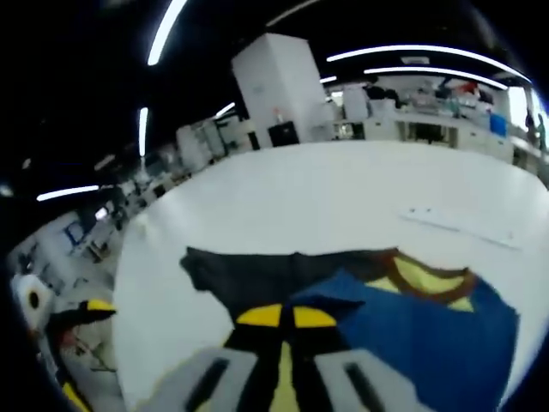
**Question:** Is the point at (236, 151) nearer to the point the photo was taken from than the point at (377, 267)? Reply YES or NO.
**Answer:** NO

**Question:** What is the distance between the camera and the point at (171, 169) in inches?
**Answer:** About 170 in

**Question:** What is the distance between the camera and the point at (394, 246) in inches?
**Answer:** About 9 in

**Question:** Please report the distance between the lens and the point at (244, 69). In inches, please.
**Answer:** About 82 in

